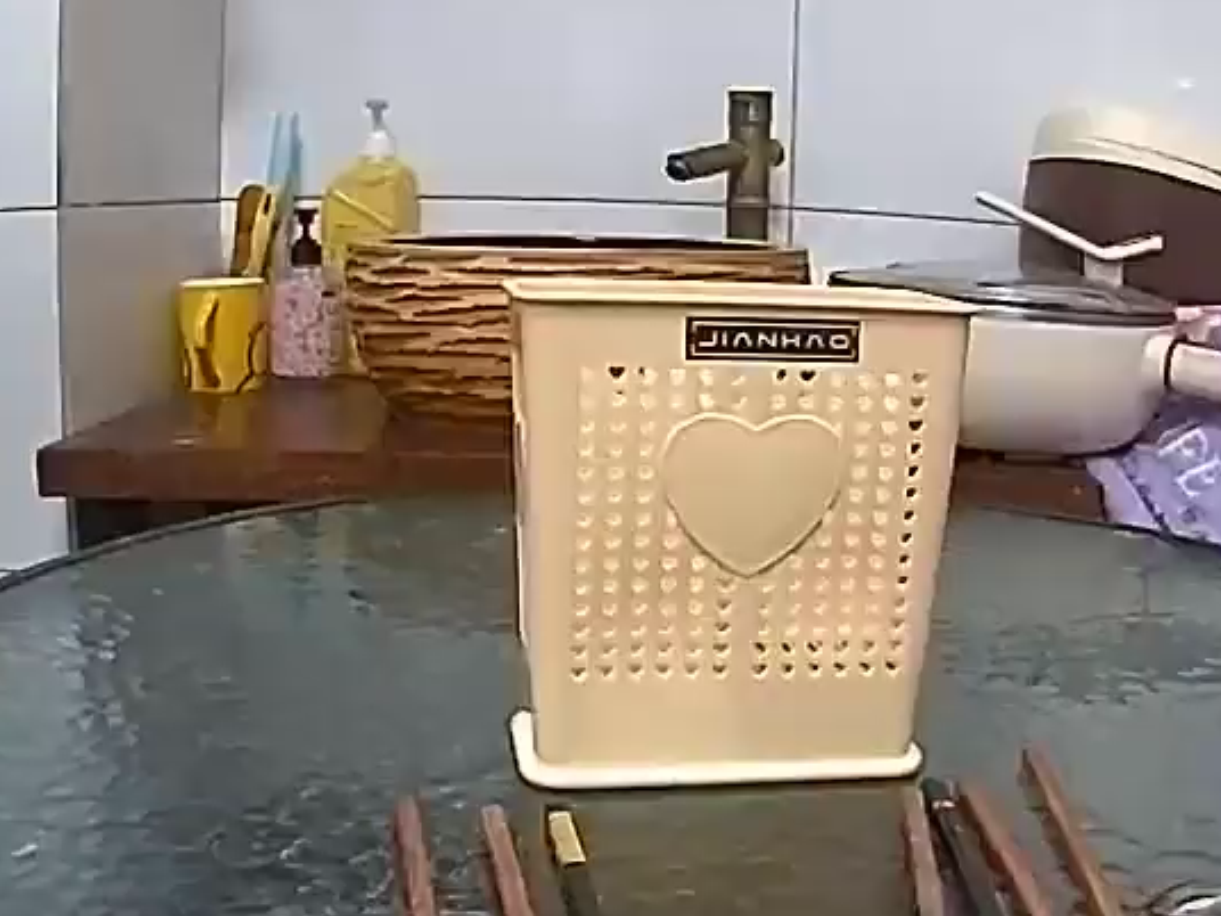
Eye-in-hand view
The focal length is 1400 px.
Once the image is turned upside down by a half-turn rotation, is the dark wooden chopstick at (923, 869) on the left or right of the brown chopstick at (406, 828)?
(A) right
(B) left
B
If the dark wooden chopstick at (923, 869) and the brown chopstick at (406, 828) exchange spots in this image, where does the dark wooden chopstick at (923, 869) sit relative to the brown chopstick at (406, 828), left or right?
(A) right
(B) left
B
